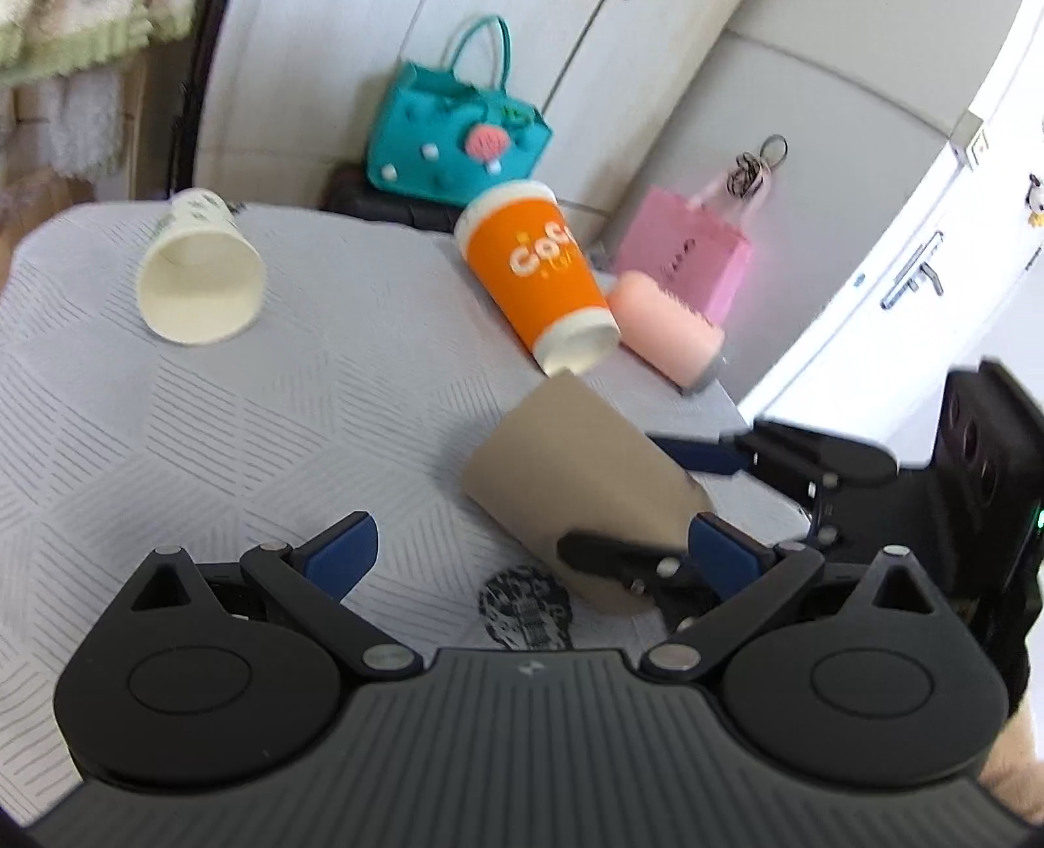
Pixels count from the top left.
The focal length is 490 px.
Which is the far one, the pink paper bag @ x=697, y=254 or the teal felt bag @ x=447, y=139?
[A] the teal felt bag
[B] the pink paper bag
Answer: B
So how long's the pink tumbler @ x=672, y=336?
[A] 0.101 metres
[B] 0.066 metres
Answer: A
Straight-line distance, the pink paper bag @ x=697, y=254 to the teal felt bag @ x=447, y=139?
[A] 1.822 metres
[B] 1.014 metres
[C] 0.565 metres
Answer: C
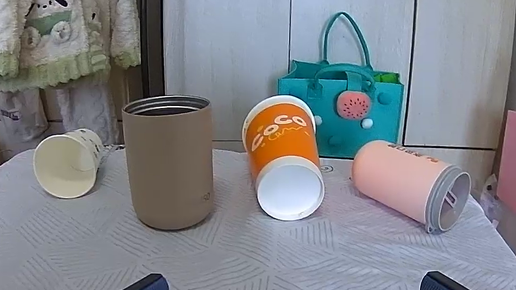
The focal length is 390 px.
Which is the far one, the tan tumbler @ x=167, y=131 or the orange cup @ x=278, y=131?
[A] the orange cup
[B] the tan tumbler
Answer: A
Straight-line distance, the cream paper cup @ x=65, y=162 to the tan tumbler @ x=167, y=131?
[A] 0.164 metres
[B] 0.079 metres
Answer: A
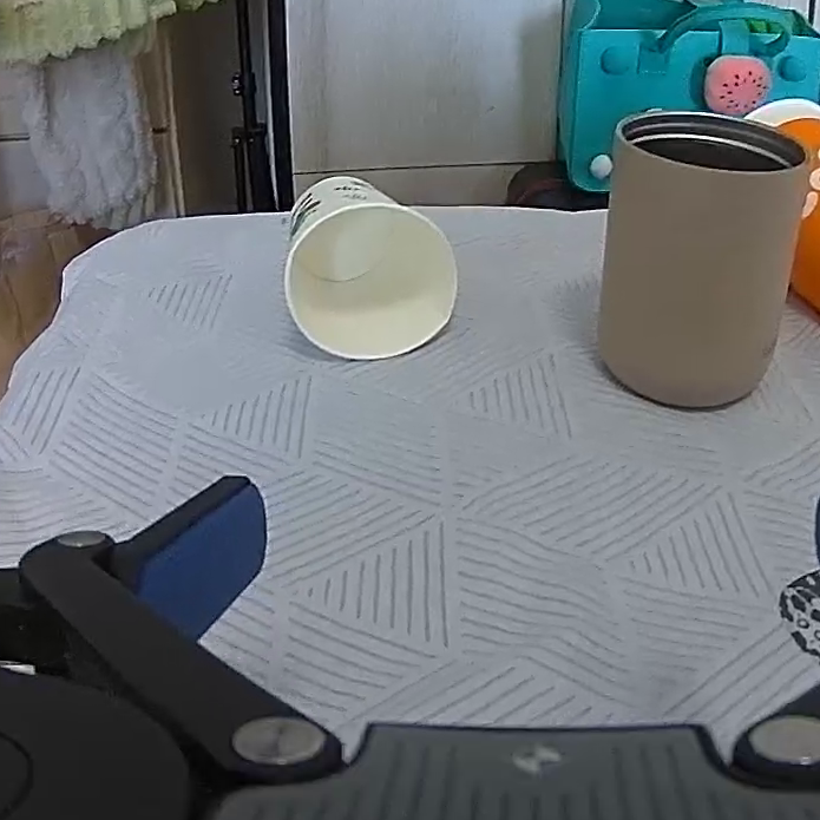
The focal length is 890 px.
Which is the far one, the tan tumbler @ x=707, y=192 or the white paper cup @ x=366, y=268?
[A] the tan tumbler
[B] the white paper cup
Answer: B
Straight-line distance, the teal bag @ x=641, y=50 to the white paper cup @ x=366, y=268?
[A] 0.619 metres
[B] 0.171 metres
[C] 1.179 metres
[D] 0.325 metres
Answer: A
